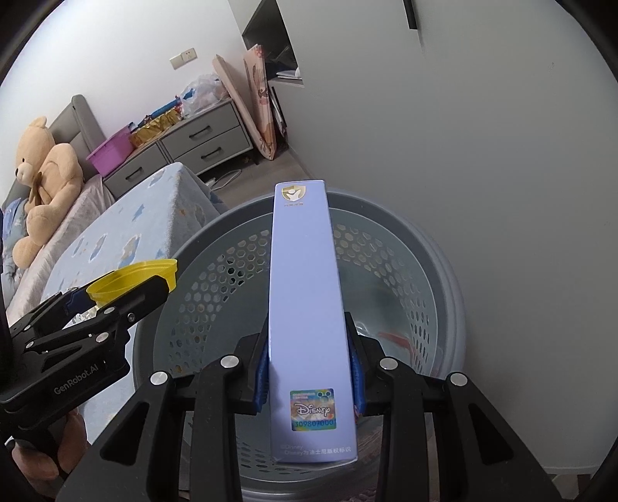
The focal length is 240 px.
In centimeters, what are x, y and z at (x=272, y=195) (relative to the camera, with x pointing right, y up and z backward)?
(-3.8, 6.5, -23.4)

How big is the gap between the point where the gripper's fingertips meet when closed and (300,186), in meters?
0.081

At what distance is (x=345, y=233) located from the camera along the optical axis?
0.235 metres

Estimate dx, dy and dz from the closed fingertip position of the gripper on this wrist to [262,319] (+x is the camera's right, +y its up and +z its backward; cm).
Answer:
(-6.7, -4.9, -19.0)

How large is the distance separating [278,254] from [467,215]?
253 millimetres

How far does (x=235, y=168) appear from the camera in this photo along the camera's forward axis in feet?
4.495

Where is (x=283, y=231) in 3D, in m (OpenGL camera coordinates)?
(-0.013, 0.014, -0.120)

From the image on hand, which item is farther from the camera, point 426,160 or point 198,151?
point 198,151

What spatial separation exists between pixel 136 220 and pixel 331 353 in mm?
466

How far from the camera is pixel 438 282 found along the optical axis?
0.132 meters

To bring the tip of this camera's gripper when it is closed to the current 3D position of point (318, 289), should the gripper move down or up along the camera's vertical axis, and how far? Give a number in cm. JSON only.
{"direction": "up", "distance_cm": 2.3}

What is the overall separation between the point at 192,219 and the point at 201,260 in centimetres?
22.5

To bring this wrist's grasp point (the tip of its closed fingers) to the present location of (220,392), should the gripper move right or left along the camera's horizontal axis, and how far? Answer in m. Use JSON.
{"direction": "left", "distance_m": 0.028}

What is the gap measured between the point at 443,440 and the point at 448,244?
31.8cm

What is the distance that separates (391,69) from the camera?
226mm

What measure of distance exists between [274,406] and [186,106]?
1.465 meters

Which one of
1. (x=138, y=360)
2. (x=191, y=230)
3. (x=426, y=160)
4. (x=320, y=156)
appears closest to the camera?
(x=138, y=360)

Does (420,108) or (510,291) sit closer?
(510,291)

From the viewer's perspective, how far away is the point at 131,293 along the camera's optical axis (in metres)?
0.105

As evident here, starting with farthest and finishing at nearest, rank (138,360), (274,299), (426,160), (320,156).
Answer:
(320,156), (426,160), (138,360), (274,299)

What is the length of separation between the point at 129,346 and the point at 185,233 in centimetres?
21.6

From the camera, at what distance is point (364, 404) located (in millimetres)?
63

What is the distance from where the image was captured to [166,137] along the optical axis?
1006mm

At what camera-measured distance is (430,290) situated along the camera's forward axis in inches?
5.72

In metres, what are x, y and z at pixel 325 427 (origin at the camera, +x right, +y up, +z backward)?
(0.006, -0.059, -0.068)

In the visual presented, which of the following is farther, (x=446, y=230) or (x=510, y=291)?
(x=446, y=230)

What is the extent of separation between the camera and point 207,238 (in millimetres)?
232
